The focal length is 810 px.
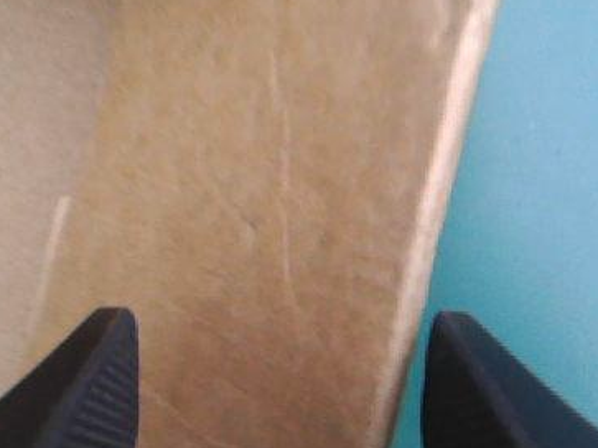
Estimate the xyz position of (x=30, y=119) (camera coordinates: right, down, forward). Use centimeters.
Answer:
(-7.8, -3.0, 23.3)

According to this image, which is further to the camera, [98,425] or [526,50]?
[526,50]

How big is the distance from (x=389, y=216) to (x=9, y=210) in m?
0.152

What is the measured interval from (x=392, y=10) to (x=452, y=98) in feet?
0.061

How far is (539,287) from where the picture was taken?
0.705 feet

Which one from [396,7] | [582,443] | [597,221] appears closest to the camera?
[582,443]

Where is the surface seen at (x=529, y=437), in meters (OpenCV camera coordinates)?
(0.024, 0.022, 0.088)

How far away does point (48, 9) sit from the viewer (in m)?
0.232

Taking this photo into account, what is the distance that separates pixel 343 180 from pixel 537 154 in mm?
105

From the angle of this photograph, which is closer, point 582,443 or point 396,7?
point 582,443

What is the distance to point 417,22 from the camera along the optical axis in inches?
4.60

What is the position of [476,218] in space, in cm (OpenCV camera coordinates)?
(4.7, -0.2, 21.7)

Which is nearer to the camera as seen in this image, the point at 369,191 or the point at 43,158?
the point at 369,191

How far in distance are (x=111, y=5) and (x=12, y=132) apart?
0.047 metres

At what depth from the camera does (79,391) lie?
0.307 ft

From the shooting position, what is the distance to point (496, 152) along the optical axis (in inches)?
8.49

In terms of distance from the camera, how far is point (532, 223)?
215 mm

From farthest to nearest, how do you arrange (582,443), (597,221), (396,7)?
(597,221) → (396,7) → (582,443)

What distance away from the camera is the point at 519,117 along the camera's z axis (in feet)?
0.704

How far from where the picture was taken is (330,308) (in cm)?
12.4

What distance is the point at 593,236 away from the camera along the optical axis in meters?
0.212

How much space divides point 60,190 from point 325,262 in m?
0.129
